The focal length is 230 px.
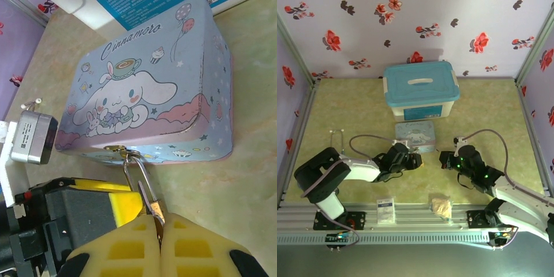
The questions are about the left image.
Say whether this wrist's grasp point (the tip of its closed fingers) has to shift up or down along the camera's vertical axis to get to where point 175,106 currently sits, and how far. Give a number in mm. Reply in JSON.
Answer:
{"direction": "up", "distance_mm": 60}

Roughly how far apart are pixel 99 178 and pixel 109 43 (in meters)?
0.167

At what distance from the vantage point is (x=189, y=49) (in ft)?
0.558

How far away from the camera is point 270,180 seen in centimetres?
16.8

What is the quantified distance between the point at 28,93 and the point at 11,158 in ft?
1.565

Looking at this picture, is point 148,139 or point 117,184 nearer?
point 148,139

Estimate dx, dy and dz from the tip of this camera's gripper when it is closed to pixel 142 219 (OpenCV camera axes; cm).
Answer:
(-0.7, -0.6, -0.6)

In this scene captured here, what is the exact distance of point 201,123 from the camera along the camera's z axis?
149 mm

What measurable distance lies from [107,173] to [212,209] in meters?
0.147

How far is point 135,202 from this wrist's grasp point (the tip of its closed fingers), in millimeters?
100

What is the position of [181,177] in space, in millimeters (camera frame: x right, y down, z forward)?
(43, 38, 222)

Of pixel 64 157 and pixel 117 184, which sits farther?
pixel 64 157

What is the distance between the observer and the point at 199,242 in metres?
0.069

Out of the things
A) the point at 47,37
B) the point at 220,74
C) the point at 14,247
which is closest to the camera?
the point at 14,247

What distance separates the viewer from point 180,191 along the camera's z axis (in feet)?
0.710

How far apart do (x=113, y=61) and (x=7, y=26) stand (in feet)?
2.223

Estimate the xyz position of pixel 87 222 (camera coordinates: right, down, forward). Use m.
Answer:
(-0.038, 0.063, 0.171)

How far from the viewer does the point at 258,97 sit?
199 millimetres

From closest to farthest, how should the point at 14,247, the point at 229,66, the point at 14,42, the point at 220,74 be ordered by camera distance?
the point at 14,247
the point at 220,74
the point at 229,66
the point at 14,42

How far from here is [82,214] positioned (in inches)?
6.74

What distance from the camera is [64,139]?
244 mm

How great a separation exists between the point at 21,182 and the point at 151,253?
15.5cm

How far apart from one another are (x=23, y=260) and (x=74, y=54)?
0.441m

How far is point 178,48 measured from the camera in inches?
7.05

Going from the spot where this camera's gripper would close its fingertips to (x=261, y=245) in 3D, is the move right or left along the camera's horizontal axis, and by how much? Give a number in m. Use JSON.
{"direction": "right", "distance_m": 0.082}

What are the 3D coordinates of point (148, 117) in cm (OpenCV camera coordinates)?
(0.8, -1.6, 17.4)
